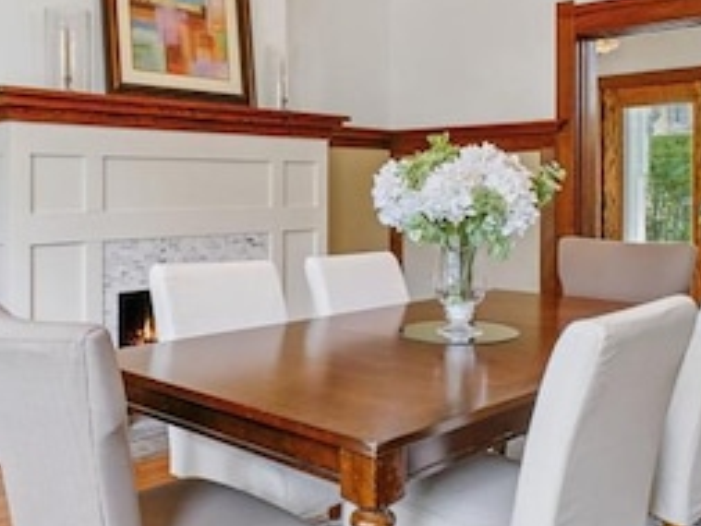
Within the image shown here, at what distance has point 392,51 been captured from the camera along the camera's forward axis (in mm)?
5794

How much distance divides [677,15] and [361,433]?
3727 mm

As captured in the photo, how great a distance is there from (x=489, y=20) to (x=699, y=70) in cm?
271

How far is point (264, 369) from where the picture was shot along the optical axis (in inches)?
76.8

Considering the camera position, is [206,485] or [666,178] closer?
[206,485]

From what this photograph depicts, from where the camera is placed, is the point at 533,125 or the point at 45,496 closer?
the point at 45,496

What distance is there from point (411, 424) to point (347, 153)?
13.6ft

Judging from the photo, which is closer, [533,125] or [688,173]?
[533,125]

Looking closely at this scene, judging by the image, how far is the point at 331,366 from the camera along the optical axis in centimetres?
199

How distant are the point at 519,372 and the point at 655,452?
0.33m

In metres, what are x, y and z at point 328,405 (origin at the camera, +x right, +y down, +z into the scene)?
(-0.04, 0.27, 1.66)

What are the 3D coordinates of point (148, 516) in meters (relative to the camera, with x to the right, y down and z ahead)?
(-0.41, 0.51, 1.76)

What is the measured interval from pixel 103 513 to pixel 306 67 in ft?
13.8

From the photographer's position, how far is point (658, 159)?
745 cm

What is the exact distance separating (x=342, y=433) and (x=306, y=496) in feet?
2.61

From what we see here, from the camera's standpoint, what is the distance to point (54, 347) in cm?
132

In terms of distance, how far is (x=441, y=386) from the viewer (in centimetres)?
181

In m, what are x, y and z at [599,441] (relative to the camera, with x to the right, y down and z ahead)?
(0.47, 0.33, 1.60)

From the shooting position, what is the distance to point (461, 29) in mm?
5394

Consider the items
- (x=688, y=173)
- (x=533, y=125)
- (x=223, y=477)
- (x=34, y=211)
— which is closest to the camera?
(x=223, y=477)

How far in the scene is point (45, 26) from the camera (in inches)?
145

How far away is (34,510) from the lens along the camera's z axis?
5.08 ft

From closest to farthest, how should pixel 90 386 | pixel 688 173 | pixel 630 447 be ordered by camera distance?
pixel 90 386, pixel 630 447, pixel 688 173
